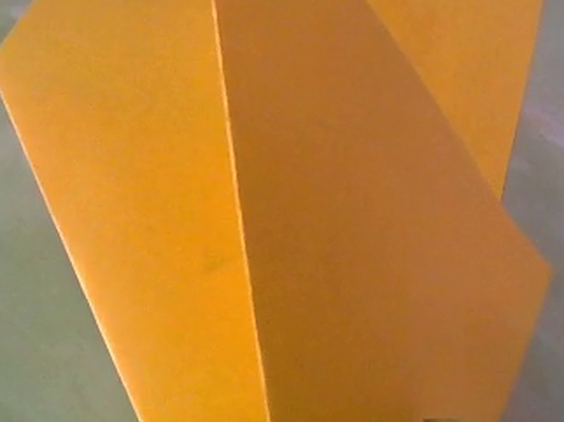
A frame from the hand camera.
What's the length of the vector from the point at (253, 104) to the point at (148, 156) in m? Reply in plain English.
From the point at (253, 104) to the point at (148, 156) it is 0.033 m.

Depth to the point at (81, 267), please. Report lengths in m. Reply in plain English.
The distance between the camera and the point at (81, 267) comes out to 0.116 m.

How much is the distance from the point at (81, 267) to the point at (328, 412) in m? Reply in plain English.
The point at (81, 267) and the point at (328, 412) are 0.050 m apart.

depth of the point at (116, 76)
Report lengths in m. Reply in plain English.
From the viewpoint of this photo, the point at (116, 76) is 0.126 m away.

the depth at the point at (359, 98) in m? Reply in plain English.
In this image, the depth of the point at (359, 98) is roughly 0.107 m.

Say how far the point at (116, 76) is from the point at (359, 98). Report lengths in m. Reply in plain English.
The actual distance between the point at (116, 76) and the point at (359, 98) is close to 0.047 m.

